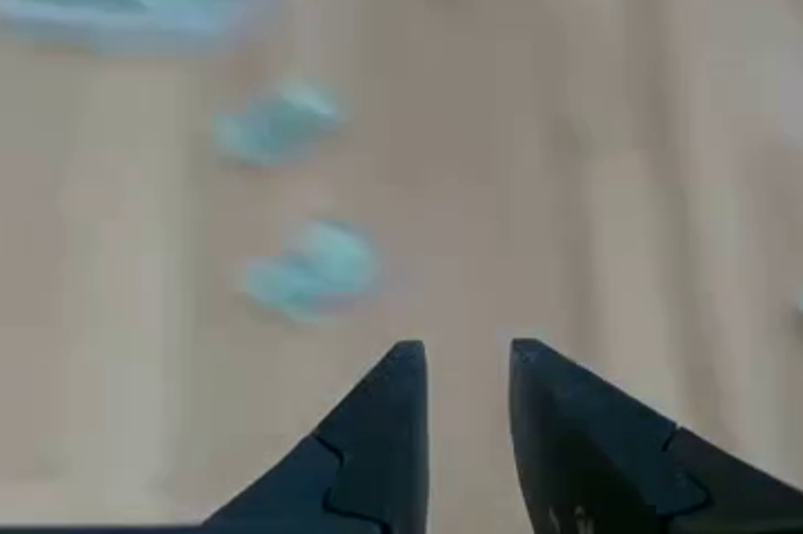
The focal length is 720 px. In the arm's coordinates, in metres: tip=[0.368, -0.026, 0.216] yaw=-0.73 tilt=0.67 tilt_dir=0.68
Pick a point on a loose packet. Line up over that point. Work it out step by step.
Loose packet: pixel (312, 265)
Where the gripper would land: (358, 435)
Offset right in the picture ≈ -0.023 m
Offset up in the picture ≈ 0.076 m
Picture right, in the arm's axes = (cos(yaw), sin(yaw)) = (cos(-0.73), sin(-0.73)) = (0.745, -0.667)
Picture up, in the arm's axes = (-sin(yaw), cos(yaw)) = (0.667, 0.745)
Move = offset right × picture right + offset up × picture up = -0.023 × (0.745, -0.667) + 0.076 × (0.667, 0.745) = (0.034, 0.072) m
Target = tip + move = (0.368, -0.026) + (0.034, 0.072) = (0.402, 0.046) m
Length of the move = √(0.034² + 0.072²) = 0.080 m
Lined up already (within 0.02 m)? 0.080 ≥ 0.02, so no
